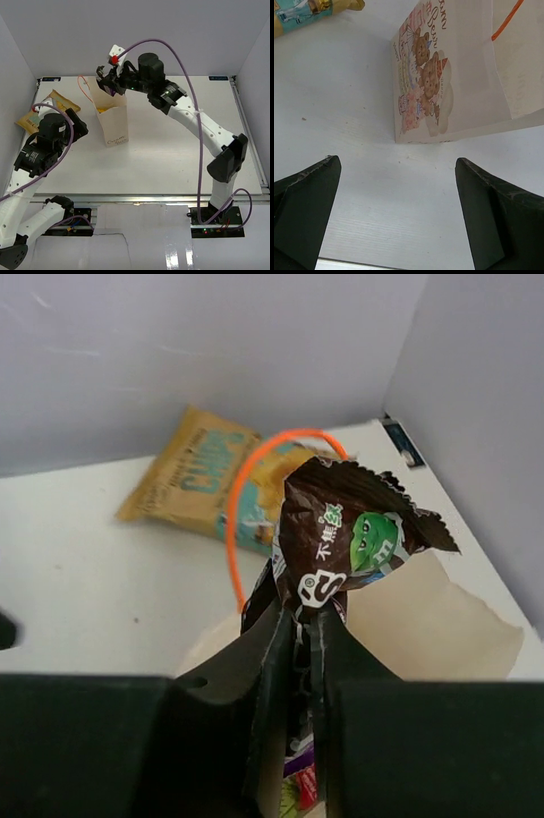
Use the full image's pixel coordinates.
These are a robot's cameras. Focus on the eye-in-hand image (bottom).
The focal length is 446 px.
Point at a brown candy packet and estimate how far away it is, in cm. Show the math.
Position in the image: (340, 552)
Opposite edges: (323, 457), (373, 581)
Size in the image = √((373 - 323)² + (581 - 457)²) = 134 px
True size ≈ 4.2 cm
Depth = focal length × true size / size in the image = 446 × 4.2 / 134 = 14.0 cm
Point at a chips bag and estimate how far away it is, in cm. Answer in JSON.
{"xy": [193, 472], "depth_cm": 57.5}
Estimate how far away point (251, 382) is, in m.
0.66
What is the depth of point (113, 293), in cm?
49.4
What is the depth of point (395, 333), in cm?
68.9
